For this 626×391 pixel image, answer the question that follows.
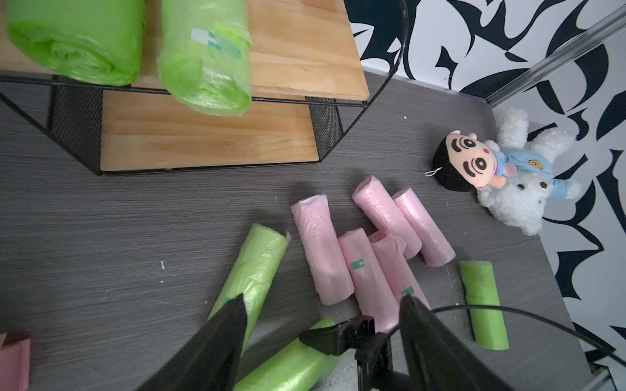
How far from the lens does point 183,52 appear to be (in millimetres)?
130

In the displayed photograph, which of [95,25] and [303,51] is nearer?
[95,25]

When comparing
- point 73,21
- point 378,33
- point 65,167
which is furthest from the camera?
point 378,33

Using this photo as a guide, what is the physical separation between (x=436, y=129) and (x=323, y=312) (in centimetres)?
48.7

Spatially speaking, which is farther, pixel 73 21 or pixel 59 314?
pixel 59 314

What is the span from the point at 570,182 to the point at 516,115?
7.46 inches

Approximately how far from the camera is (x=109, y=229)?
25.4 centimetres

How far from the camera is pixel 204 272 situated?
27.7cm

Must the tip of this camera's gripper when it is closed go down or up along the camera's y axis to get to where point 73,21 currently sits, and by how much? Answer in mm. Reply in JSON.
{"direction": "up", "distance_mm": 131}

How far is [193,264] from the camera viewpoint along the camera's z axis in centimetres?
27.5

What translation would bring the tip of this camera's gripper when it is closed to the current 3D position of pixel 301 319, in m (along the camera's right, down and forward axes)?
(-0.024, 0.120, 0.208)

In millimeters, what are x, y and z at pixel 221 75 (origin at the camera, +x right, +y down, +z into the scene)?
(-64, -69, 143)

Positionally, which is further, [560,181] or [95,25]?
[560,181]

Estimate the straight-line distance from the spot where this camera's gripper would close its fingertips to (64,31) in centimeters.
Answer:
18.3

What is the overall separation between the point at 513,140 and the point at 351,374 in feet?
2.123

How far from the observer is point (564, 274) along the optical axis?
59.5 centimetres

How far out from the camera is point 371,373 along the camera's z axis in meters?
0.199

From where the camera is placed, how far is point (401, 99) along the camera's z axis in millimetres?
541

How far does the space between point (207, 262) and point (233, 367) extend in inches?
9.08

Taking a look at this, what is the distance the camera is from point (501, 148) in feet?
1.904

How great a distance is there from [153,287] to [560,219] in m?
0.930

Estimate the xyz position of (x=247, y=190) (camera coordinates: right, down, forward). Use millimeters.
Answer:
(-107, 3, 328)

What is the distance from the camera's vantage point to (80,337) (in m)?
0.221

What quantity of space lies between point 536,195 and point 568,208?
24.6cm

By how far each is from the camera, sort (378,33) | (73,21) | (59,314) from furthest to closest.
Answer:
1. (378,33)
2. (59,314)
3. (73,21)

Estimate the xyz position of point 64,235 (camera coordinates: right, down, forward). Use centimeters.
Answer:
(-27.7, 4.9, 23.8)

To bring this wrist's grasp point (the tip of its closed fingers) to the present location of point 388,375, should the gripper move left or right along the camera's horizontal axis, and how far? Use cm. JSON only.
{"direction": "right", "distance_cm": 6.4}
